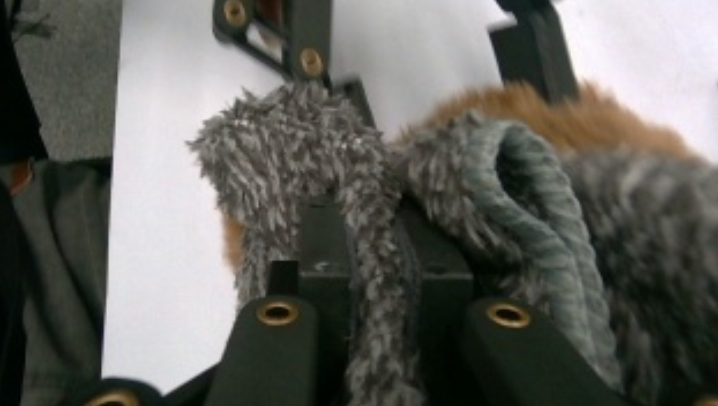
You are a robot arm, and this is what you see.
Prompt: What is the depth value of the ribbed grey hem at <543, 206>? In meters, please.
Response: 0.087

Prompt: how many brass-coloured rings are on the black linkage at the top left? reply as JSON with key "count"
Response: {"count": 2}

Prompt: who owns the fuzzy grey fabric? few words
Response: Can't tell from the photo.

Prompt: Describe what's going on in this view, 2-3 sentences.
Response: Black gripper jaws with brass-coloured eyelets reach in from the bottom, with shaggy grey fabric between and around them. Brown fur shows behind the fabric, and it all sits on a white surface. Another black mechanism comes in from the top, and a grey floor is visible at the left.

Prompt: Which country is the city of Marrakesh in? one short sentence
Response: Marrakesh is in Morocco.

